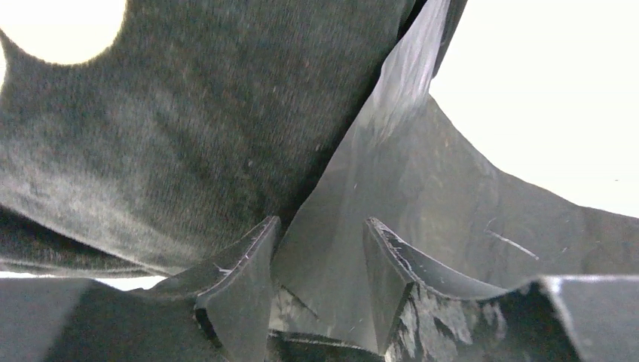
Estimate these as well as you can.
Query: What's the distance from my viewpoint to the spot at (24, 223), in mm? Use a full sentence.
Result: The distance from the camera to the spot at (24, 223) is 178 mm.
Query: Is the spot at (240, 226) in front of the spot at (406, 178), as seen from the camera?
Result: Yes.
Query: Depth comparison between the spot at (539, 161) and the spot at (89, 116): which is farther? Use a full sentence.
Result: Between the spot at (539, 161) and the spot at (89, 116), the more distant from the lens is the spot at (539, 161).
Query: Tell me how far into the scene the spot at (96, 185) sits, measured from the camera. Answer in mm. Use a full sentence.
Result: The camera sees the spot at (96, 185) at a depth of 153 mm.
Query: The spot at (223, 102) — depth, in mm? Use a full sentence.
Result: The z-distance from the camera to the spot at (223, 102) is 145 mm.
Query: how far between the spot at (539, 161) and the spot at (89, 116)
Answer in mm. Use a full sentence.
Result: The real-world distance between the spot at (539, 161) and the spot at (89, 116) is approximately 499 mm.
